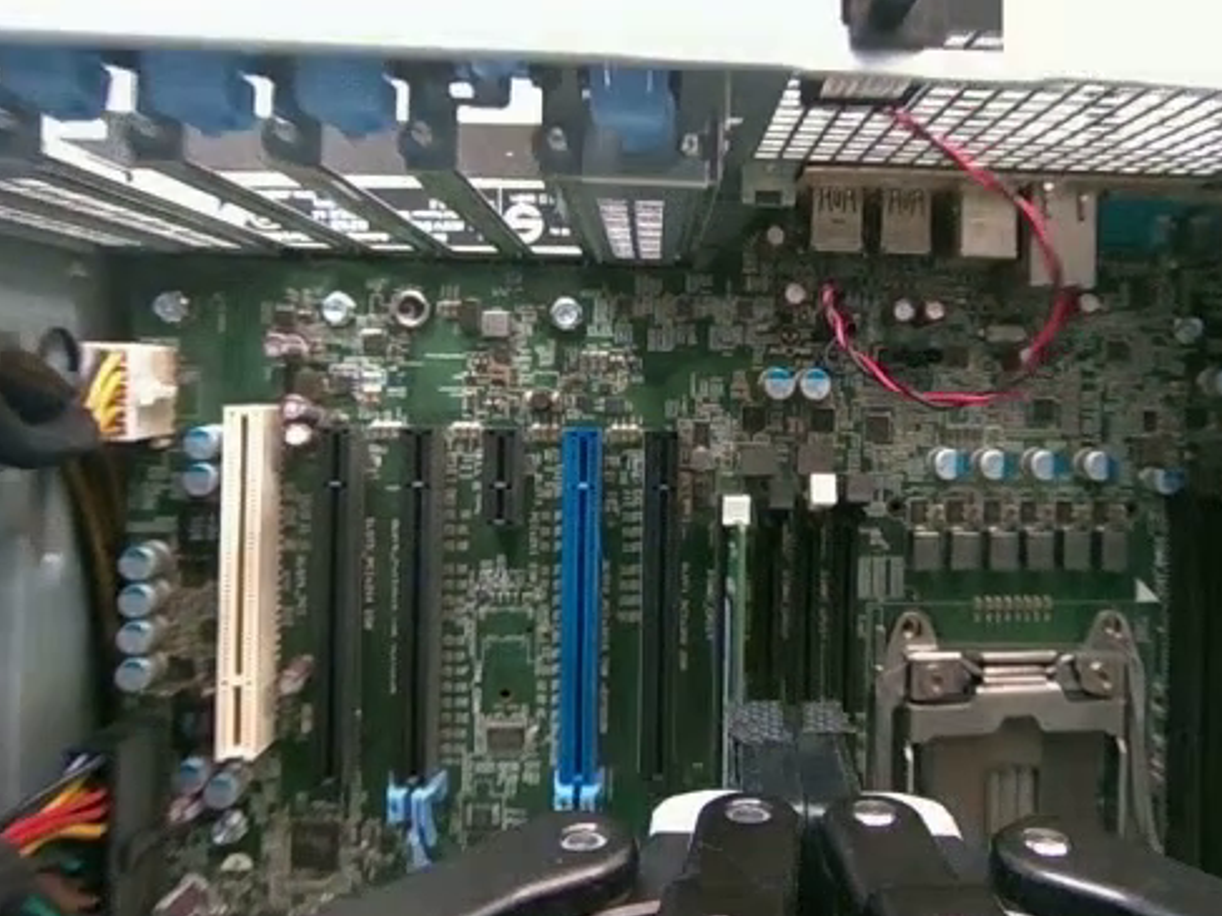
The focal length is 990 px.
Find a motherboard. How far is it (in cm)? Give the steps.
Pixel: (518, 540)
Opposite edges: (120, 606), (1169, 527)
Size in the image = √((1169 - 120)² + (606 - 527)²) = 1052 px
Actual size ≈ 27.5 cm
Depth = focal length × actual size / size in the image = 990 × 27.5 / 1052 = 25.9 cm
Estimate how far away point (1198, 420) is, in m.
0.277
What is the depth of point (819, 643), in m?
0.263
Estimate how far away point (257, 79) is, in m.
0.146
